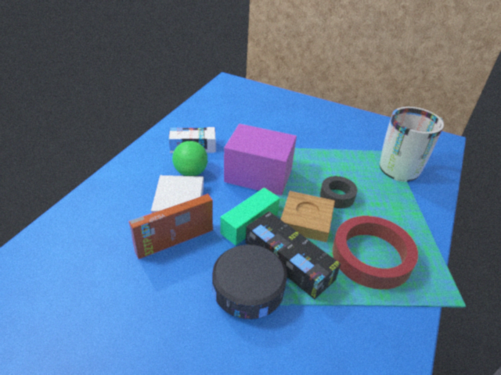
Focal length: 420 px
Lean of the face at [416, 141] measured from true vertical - 1°
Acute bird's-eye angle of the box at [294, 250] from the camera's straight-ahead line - 47°
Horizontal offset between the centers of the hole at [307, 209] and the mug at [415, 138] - 21 cm
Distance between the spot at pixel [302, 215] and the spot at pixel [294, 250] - 8 cm
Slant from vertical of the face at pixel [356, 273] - 1°
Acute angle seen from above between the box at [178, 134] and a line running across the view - 5°
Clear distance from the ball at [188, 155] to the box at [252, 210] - 10 cm
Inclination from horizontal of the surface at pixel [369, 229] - 90°
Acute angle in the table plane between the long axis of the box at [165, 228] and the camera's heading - 56°
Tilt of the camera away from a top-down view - 49°
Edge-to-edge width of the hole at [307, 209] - 3 cm
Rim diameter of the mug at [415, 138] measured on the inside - 7 cm
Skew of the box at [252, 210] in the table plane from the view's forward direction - 41°
